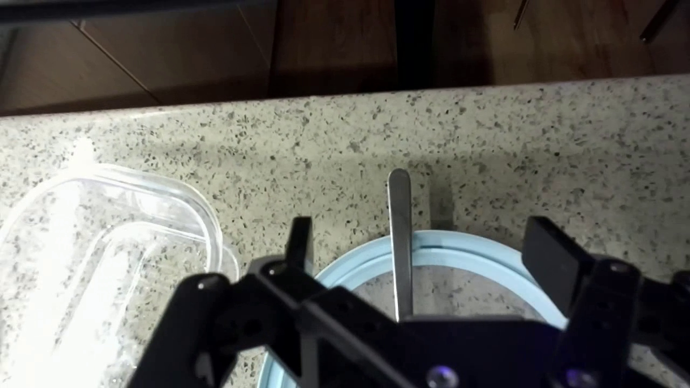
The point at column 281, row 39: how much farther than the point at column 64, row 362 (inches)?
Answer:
about 40.8 inches
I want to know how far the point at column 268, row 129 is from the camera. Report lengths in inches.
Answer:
about 11.1 inches
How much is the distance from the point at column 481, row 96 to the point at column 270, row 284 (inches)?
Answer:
about 8.3 inches
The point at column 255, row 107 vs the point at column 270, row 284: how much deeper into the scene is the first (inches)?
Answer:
about 7.1 inches
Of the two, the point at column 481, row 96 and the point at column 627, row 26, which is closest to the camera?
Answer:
the point at column 481, row 96
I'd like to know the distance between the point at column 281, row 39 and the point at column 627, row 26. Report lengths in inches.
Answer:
about 40.5 inches
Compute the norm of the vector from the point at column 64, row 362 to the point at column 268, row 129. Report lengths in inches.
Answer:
about 7.8 inches
